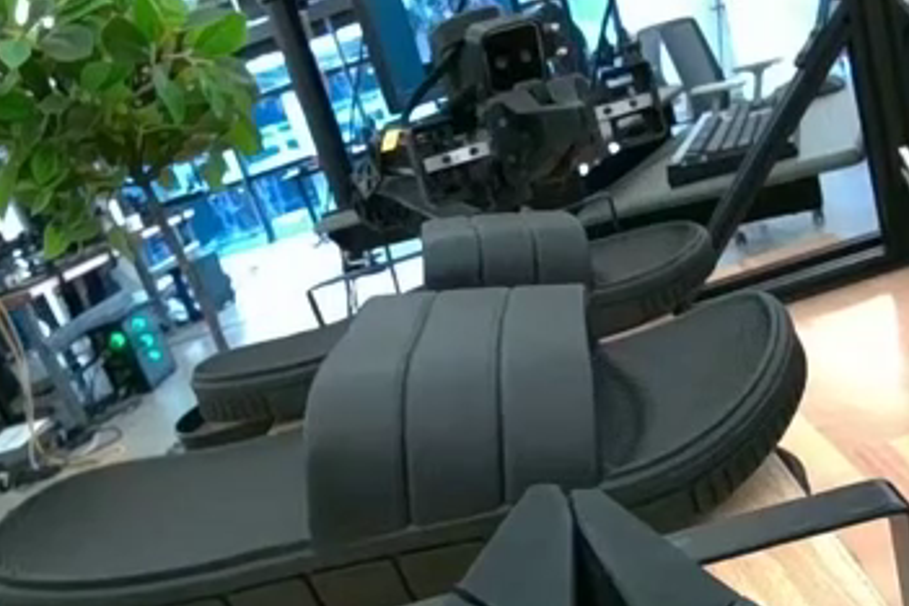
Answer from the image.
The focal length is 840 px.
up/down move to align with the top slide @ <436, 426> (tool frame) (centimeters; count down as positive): +2.9
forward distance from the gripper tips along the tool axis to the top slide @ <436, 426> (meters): 0.096
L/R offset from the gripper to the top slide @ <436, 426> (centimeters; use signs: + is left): +2.4
